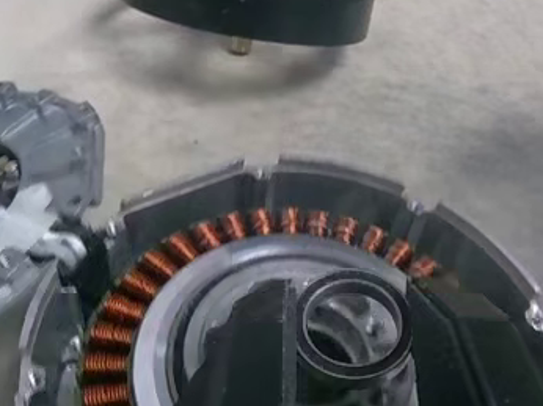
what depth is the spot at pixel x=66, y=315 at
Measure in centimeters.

About 11.1 cm from the camera.

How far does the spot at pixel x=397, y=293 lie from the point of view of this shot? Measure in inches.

Its depth is about 4.3 in.

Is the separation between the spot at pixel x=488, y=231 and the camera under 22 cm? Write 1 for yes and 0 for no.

1

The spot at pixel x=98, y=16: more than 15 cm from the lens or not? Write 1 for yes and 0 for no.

1

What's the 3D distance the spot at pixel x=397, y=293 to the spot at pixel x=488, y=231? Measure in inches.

It's about 2.7 in.

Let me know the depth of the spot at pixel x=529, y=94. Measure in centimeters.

21.9 cm, roughly.

